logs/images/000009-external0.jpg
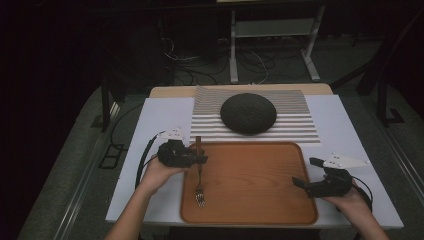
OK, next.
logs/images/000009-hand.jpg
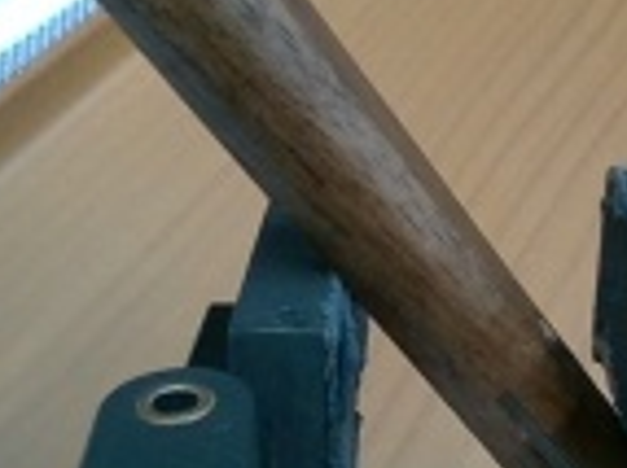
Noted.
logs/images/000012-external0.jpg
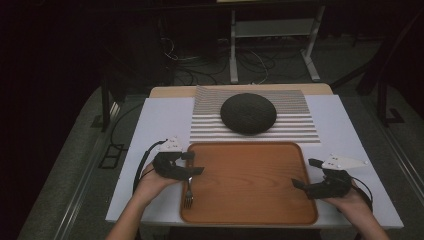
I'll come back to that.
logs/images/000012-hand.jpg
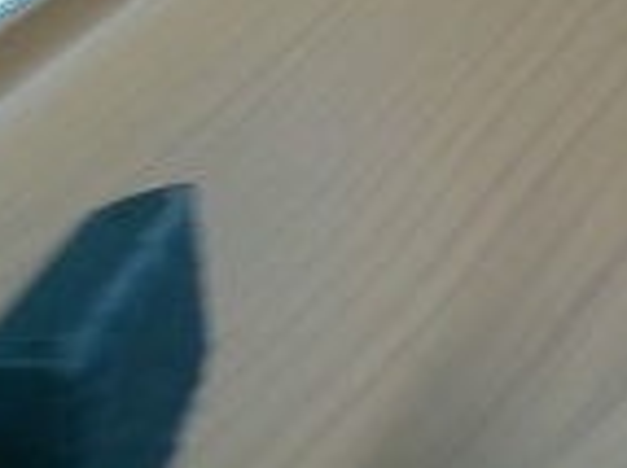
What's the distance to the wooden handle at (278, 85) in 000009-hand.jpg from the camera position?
7.7 centimetres

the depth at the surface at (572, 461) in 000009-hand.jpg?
8.9 centimetres

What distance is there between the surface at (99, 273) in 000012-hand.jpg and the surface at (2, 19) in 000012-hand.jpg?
12.2 centimetres

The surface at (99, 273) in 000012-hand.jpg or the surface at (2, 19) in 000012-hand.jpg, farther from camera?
the surface at (2, 19) in 000012-hand.jpg

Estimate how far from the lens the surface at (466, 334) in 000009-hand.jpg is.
8.5 centimetres

